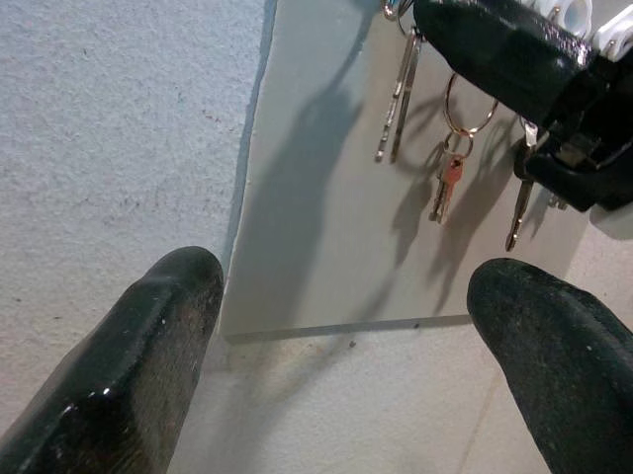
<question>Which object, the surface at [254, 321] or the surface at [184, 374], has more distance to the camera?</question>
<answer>surface at [254, 321]</answer>
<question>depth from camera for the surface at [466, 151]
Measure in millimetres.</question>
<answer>243</answer>
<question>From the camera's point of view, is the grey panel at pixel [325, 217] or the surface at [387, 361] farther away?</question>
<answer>surface at [387, 361]</answer>
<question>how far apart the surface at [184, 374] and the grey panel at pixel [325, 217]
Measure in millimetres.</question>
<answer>147</answer>
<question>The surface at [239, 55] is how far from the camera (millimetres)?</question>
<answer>170</answer>
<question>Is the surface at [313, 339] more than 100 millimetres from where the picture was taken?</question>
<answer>yes</answer>
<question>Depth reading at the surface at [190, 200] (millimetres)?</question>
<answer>184</answer>
